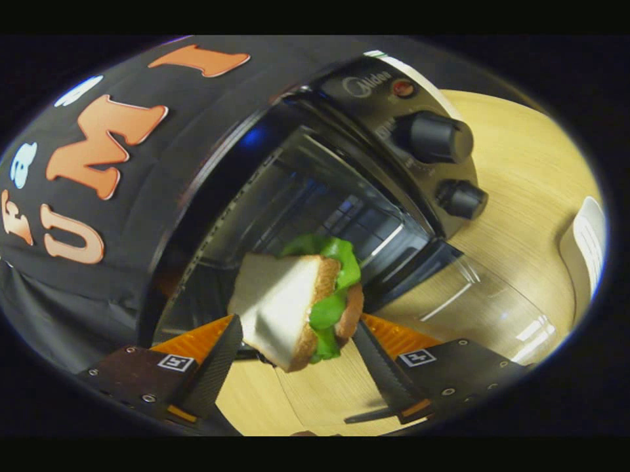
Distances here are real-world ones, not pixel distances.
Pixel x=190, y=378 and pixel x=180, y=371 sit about 0.6 cm from each other.
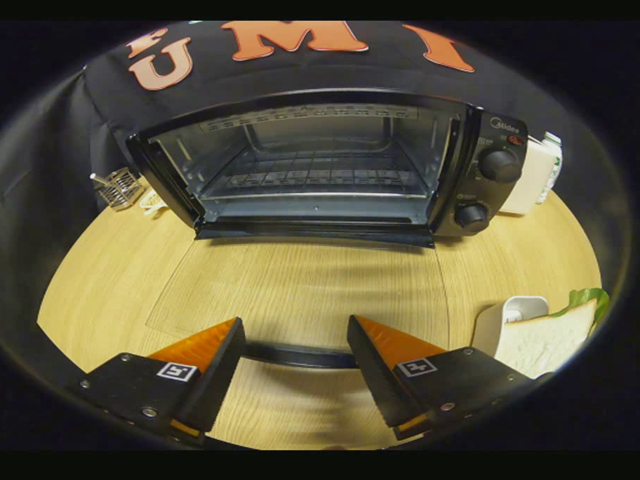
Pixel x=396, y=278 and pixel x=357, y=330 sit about 10.4 cm from each other.
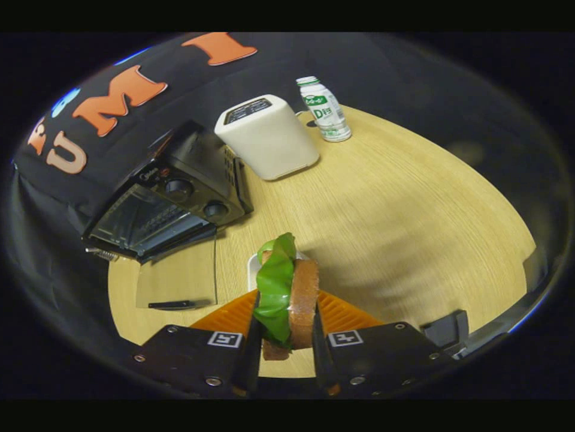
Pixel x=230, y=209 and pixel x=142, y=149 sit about 48.7 cm from each other.
